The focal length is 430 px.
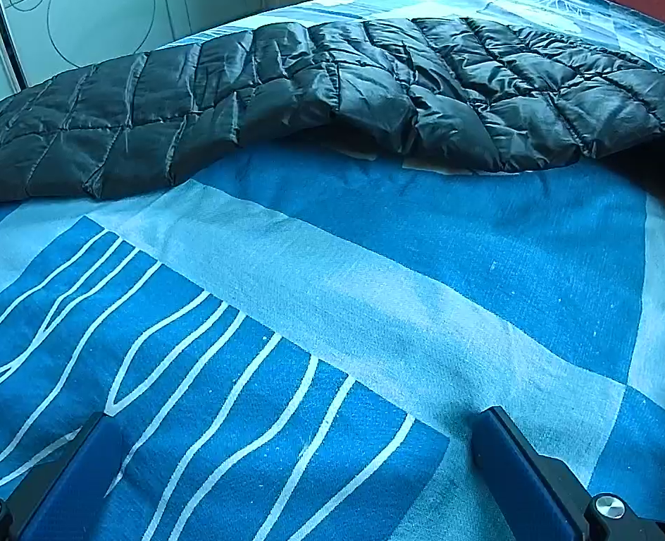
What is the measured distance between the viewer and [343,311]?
4.68 inches

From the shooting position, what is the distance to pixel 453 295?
0.122 meters

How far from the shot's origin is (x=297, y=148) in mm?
176

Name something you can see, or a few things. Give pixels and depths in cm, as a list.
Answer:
- black quilted puffer jacket [362, 100]: 15.6 cm
- blue patterned sheet [291, 283]: 12.6 cm

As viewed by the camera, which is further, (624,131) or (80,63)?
(80,63)

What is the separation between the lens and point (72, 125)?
18.4cm

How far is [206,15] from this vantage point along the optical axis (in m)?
1.744

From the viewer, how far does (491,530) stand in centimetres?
8.1

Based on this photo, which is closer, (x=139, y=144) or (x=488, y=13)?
(x=139, y=144)

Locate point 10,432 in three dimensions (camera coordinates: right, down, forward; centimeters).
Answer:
(-9.1, 4.5, 9.1)

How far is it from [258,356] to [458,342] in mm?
53

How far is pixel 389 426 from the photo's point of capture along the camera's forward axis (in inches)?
3.83

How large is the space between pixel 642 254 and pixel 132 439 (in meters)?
0.181

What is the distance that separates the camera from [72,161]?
16.7cm

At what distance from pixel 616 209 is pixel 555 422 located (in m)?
0.107

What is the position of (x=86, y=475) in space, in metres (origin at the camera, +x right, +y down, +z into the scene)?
(-0.054, 0.045, 0.076)

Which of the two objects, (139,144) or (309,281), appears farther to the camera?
(139,144)

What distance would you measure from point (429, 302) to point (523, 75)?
161 millimetres
